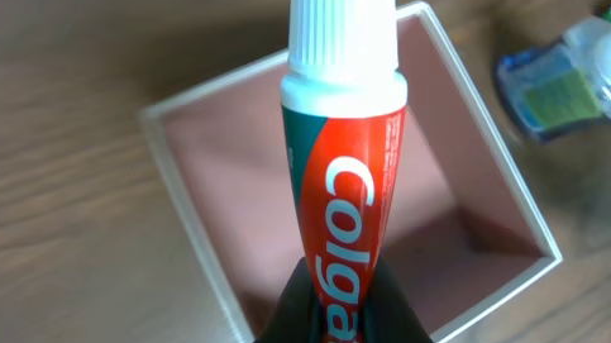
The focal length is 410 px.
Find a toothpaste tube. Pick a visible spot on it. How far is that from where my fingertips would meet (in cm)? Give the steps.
Where the fingertips would meet: at (327, 276), depth ≈ 9.5 cm
Toothpaste tube: at (343, 86), depth ≈ 6.0 cm
Forward = object depth − fingertip depth = 6.0 − 9.5 = -3.5 cm
Right of the fingertips ≈ 0.3 cm
Down from the fingertips ≈ -4.0 cm
Total distance = √(forward² + right² + down²) = √((-3.5)² + 0.3² + (-4.0)²) = 5.3 cm
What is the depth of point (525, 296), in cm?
34.8
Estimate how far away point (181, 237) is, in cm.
30.0
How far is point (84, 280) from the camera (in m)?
0.281
